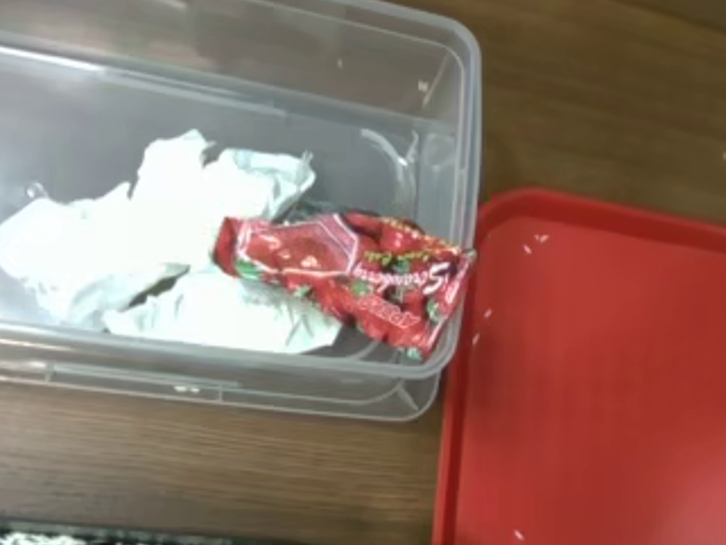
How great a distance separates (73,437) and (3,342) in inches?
2.33

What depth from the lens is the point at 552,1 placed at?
51.8 centimetres

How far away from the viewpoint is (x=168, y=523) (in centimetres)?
39.0

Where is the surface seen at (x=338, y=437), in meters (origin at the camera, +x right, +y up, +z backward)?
(-0.013, -0.092, -0.411)

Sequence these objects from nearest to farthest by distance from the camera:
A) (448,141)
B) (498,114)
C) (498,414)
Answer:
1. (448,141)
2. (498,414)
3. (498,114)

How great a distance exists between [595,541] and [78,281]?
12.25 inches

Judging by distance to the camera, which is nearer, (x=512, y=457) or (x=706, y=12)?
(x=512, y=457)

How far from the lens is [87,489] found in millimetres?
392

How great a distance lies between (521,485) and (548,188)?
19.1cm

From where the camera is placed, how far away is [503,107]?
0.487m

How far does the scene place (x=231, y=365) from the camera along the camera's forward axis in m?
0.373

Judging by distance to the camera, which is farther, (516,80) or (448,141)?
(516,80)

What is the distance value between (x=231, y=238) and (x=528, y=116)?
0.222 metres

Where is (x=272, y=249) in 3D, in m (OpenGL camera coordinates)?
(-0.042, 0.010, -0.374)

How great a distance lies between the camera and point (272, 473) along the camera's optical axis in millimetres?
403

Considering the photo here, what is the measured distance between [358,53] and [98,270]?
17.3 centimetres

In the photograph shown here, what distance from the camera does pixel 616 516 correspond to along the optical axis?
16.19 inches

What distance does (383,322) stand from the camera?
0.344 meters

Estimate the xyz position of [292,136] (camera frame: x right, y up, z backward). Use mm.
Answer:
(-39, 80, -458)

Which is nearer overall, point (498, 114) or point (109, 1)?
point (109, 1)

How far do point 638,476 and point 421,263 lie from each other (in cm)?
20.5

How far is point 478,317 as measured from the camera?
43.8 centimetres

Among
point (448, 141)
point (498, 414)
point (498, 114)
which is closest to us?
point (448, 141)
